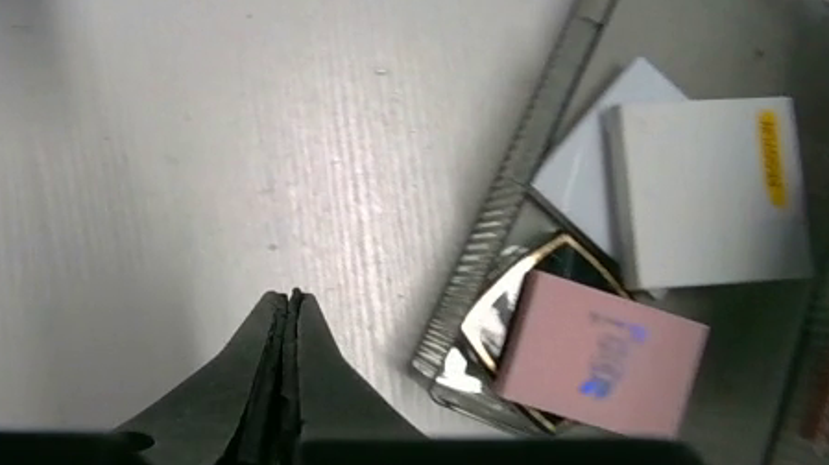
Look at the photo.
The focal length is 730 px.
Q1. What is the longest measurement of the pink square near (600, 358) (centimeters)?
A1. That's around 7.4 cm.

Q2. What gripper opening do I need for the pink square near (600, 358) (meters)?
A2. About 0.051 m.

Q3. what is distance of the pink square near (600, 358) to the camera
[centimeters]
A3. Estimated at 28.0 cm.

